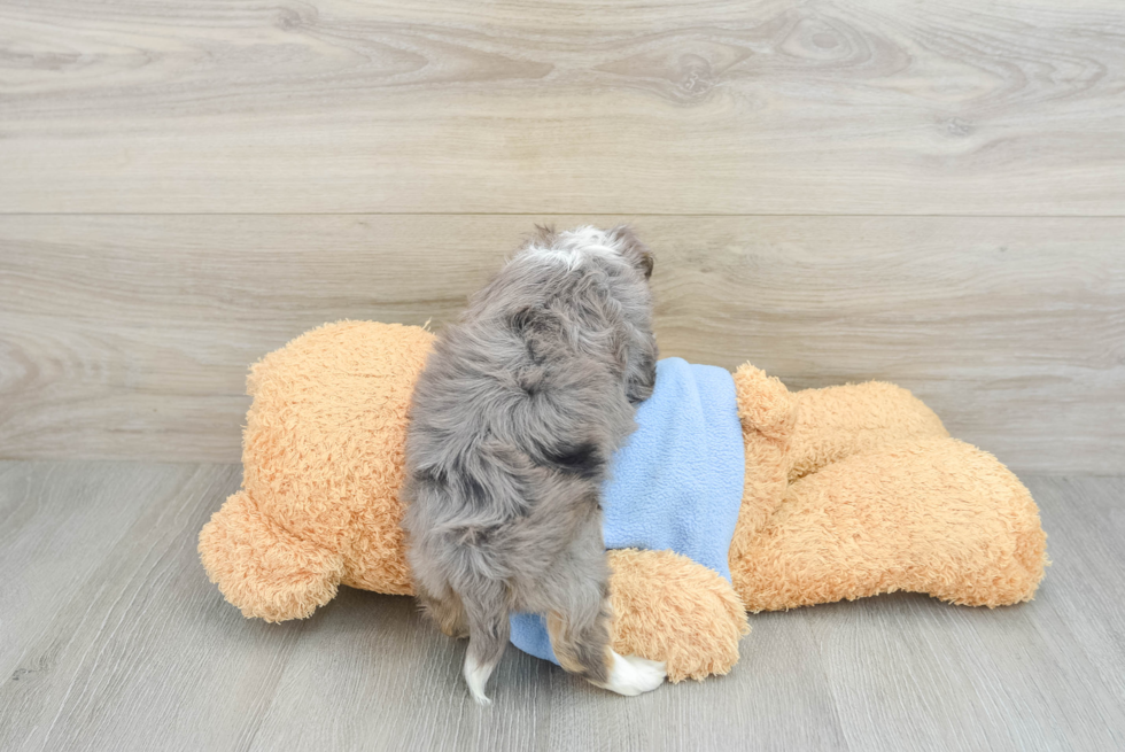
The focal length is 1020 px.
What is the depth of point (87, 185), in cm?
74.7
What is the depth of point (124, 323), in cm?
78.7
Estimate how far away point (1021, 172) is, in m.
0.707
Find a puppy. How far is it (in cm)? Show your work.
Location: (530, 451)
Opposite edges: (486, 703), (561, 234)
Size in the image = sqrt((561 - 486)^2 + (703 - 234)^2) = 475 px
Physical size ≈ 26.2 cm
Distance from the camera = focal length * physical size / size in the image = 1020 * 26.2 / 475 = 56.3 cm
